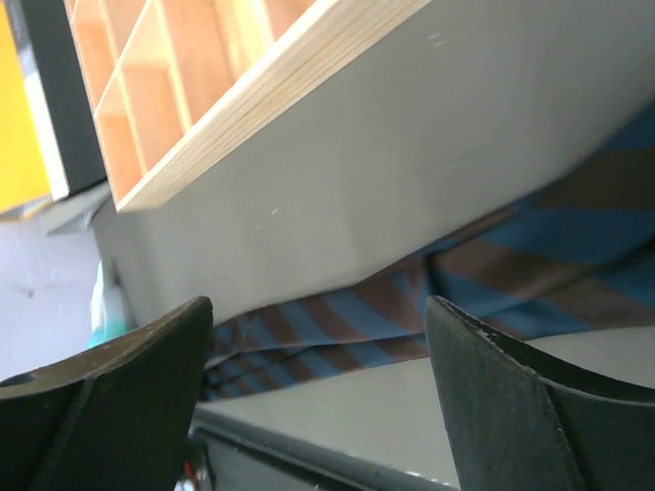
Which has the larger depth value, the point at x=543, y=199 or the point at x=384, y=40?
The point at x=384, y=40.
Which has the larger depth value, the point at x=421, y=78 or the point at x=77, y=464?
The point at x=421, y=78.
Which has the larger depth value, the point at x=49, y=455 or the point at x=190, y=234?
The point at x=190, y=234.
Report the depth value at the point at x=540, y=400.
7.0 cm.
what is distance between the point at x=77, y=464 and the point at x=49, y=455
0.8 cm.
